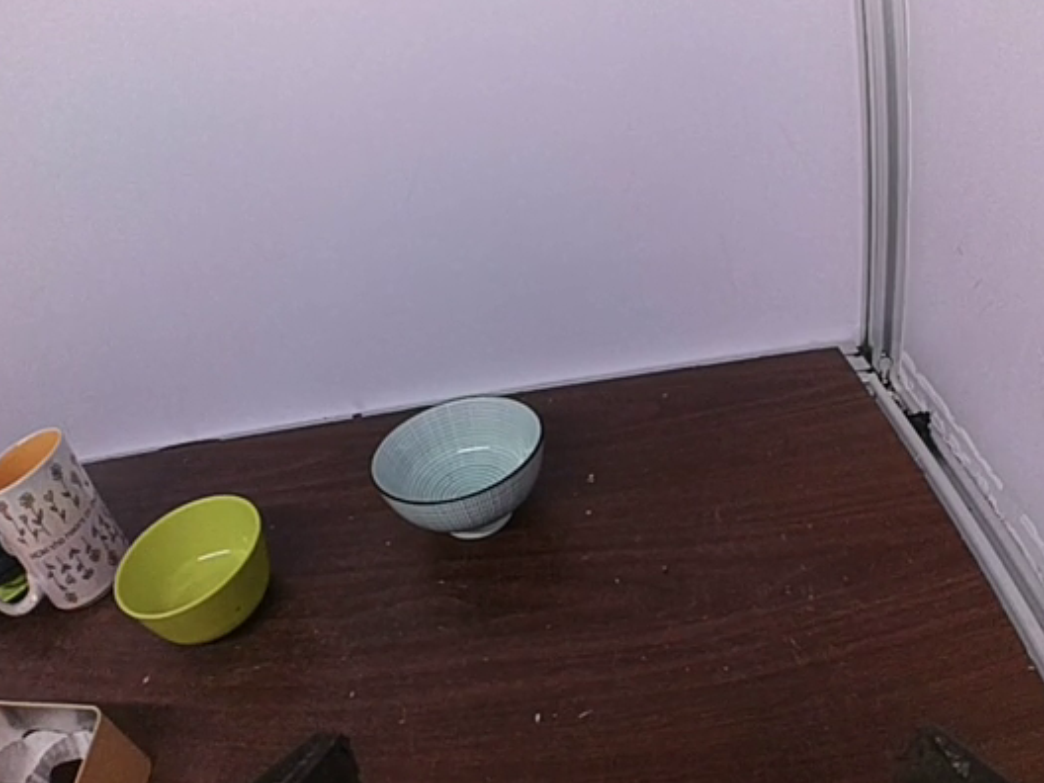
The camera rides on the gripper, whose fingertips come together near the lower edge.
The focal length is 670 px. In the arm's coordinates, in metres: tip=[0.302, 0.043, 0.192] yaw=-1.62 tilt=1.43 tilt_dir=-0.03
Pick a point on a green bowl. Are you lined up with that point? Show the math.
Green bowl: pixel (192, 578)
Spot straight below the gripper: below the picture
Error right in the picture: about -0.325 m
Error up in the picture: about 0.227 m
Picture right, in the arm's axes = (cos(yaw), sin(yaw)) = (cos(-1.62), sin(-1.62)) = (-0.049, -0.999)
Picture up, in the arm's axes = (-sin(yaw), cos(yaw)) = (0.999, -0.049)
Move = error right * picture right + error up * picture up = -0.325 * (-0.049, -0.999) + 0.227 * (0.999, -0.049) = (0.243, 0.314) m
Target = tip + move = (0.302, 0.043) + (0.243, 0.314) = (0.545, 0.357) m
Distance to move = sqrt(0.243^2 + 0.314^2) = 0.397 m
Lined up (within 0.02 m)? 0.397 >= 0.02, so no
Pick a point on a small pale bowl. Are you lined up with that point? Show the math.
Small pale bowl: pixel (455, 469)
Spot straight below the gripper: below the picture
Error right in the picture: about -0.133 m
Error up in the picture: about 0.310 m
Picture right, in the arm's axes = (cos(yaw), sin(yaw)) = (cos(-1.62), sin(-1.62)) = (-0.049, -0.999)
Picture up, in the arm's axes = (-sin(yaw), cos(yaw)) = (0.999, -0.049)
Move = error right * picture right + error up * picture up = -0.133 * (-0.049, -0.999) + 0.310 * (0.999, -0.049) = (0.316, 0.118) m
Target = tip + move = (0.302, 0.043) + (0.316, 0.118) = (0.618, 0.161) m
Distance to move = sqrt(0.316^2 + 0.118^2) = 0.337 m
Lined up (within 0.02 m)? 0.337 >= 0.02, so no
